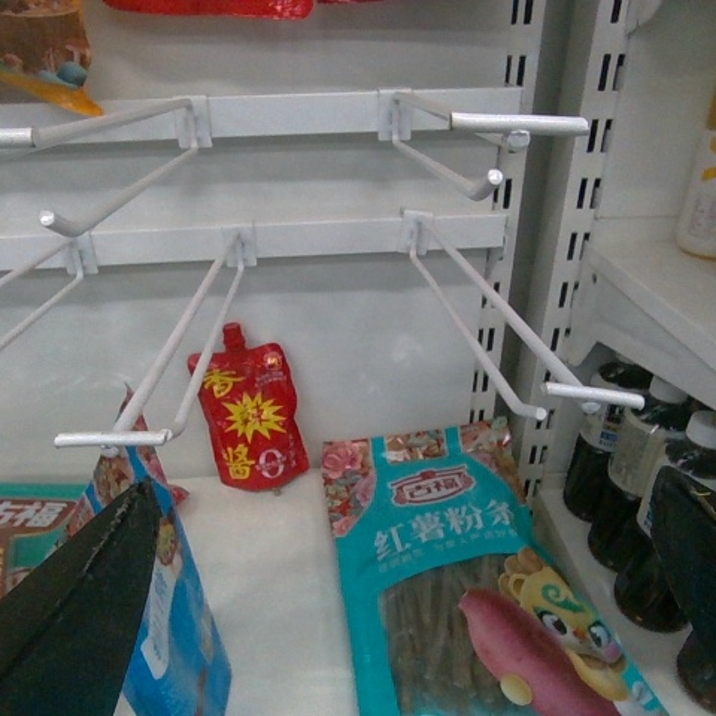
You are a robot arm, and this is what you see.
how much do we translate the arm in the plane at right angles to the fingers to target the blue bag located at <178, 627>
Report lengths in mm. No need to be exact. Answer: 111 mm left and 252 mm down should do it.
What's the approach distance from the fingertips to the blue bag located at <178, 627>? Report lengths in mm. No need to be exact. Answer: Roughly 165 mm.
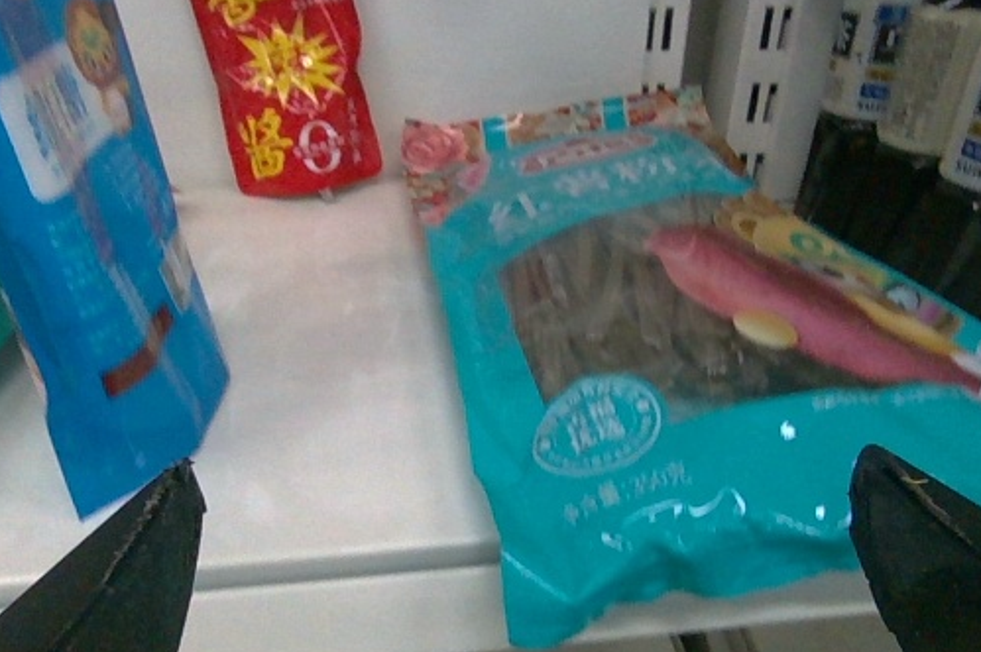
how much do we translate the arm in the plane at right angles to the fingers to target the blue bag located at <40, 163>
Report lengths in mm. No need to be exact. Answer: 117 mm left and 0 mm up should do it.
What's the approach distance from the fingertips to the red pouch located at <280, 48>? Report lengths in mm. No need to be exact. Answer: Roughly 420 mm.
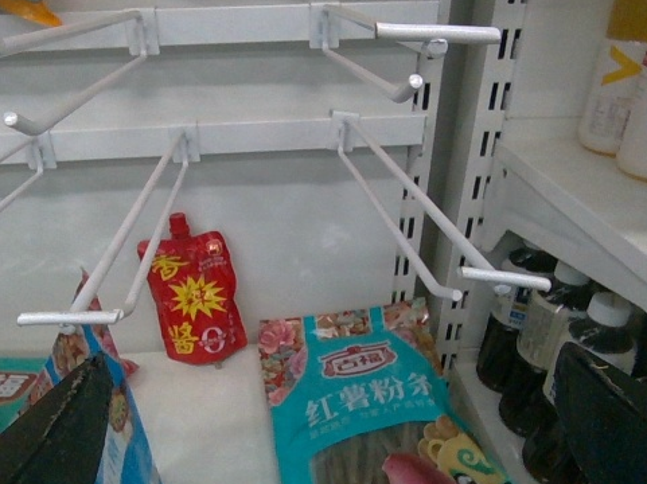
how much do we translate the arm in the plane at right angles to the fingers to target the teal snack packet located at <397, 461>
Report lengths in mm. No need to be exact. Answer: 89 mm right and 292 mm down should do it.
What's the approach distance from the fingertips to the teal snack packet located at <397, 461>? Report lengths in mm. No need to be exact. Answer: Roughly 217 mm.
